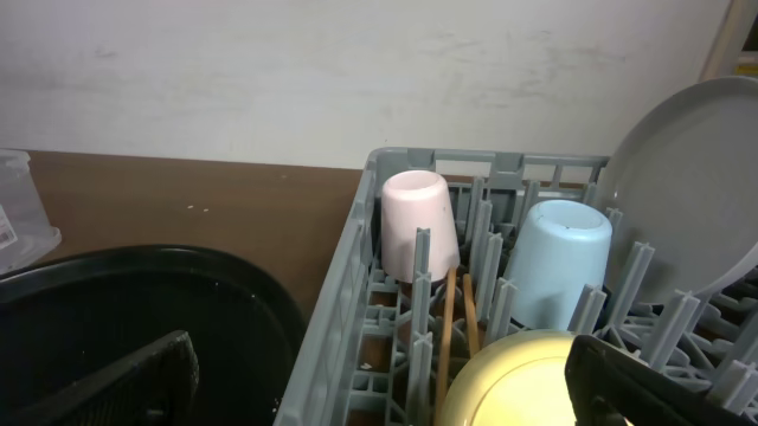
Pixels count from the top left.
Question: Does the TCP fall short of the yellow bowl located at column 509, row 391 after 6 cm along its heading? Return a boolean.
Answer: false

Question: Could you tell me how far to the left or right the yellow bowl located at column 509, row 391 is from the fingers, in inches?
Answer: 2.1 in to the right

